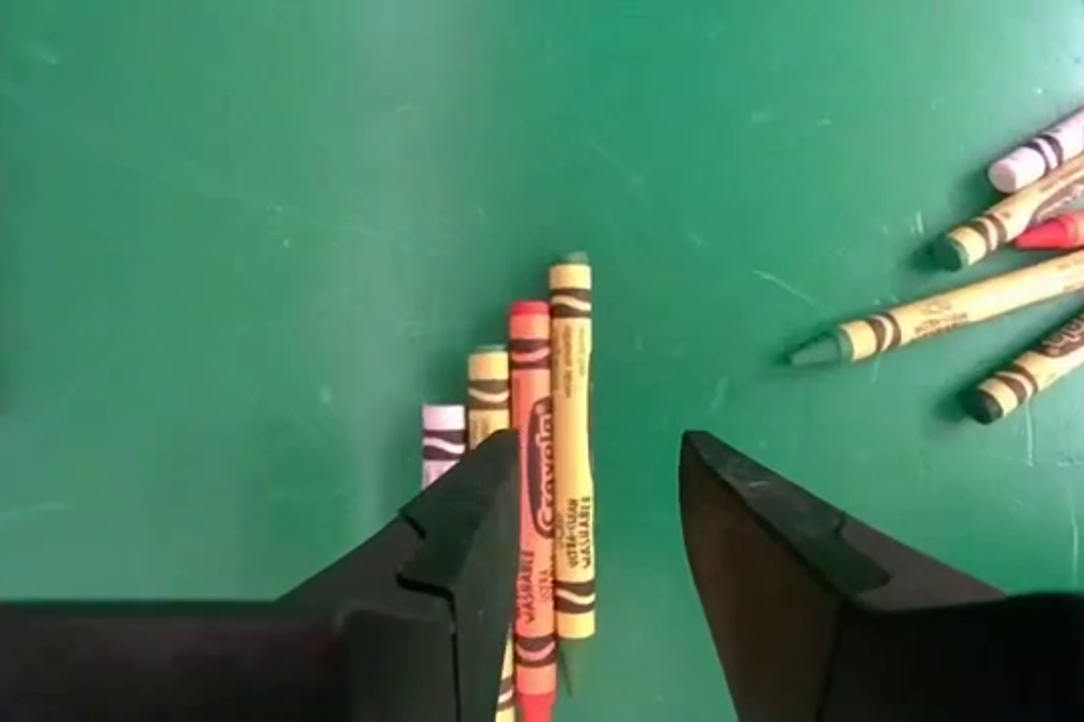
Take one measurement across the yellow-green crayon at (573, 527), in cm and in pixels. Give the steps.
Real size ≈ 9.1 cm
Endpoints: (570, 255), (576, 684)
Apparent size = √((576 - 570)² + (684 - 255)²) = 429 px
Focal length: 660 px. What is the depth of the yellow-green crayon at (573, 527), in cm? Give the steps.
Depth = focal length × real size / apparent size = 660 × 9.1 / 429 = 14.0 cm
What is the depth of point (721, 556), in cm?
8.8
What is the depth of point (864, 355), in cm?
14.4
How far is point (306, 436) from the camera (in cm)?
13.5
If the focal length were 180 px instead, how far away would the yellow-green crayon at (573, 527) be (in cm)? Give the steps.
Depth = focal length × real size / apparent size = 180 × 9.1 / 429 = 3.8 cm
